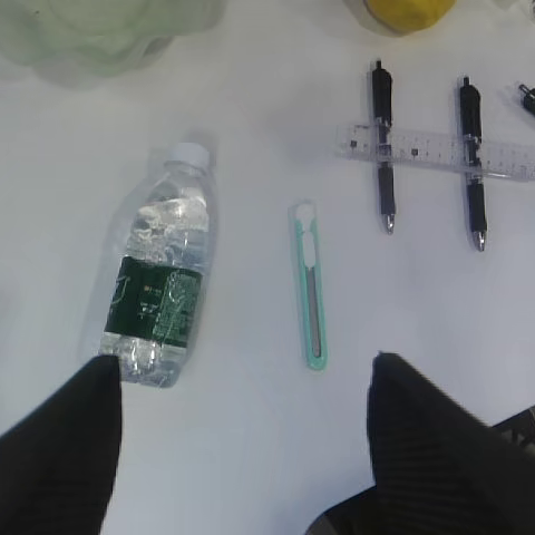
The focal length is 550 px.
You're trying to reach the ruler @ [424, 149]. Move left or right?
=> right
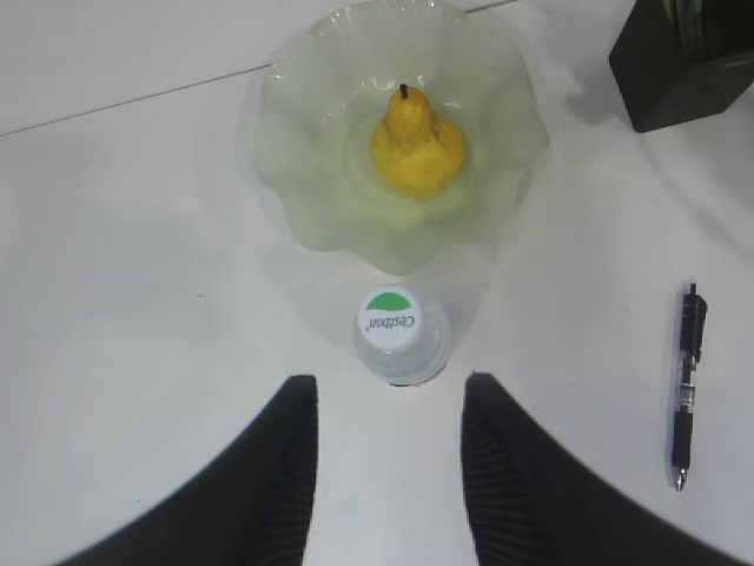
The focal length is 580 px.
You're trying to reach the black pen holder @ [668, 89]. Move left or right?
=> right
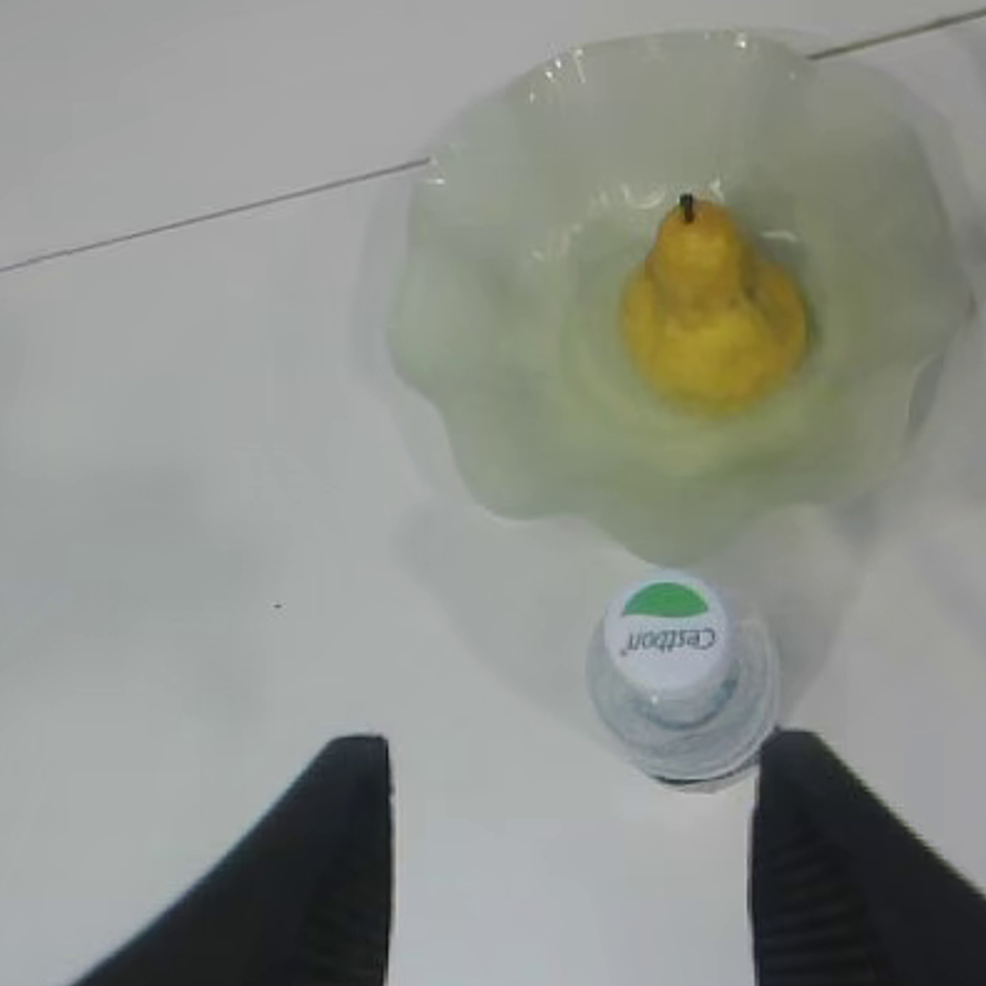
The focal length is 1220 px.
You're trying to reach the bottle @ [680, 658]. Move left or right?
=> right
